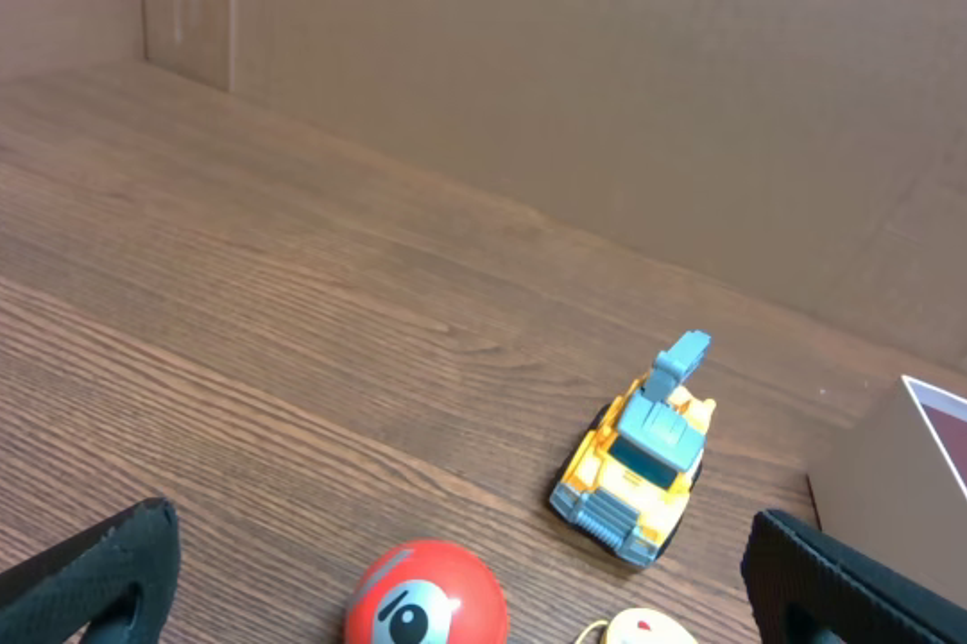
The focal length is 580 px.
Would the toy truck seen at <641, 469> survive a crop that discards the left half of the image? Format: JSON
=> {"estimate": "yes"}
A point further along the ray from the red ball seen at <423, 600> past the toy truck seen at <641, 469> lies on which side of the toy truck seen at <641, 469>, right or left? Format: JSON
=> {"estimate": "right"}
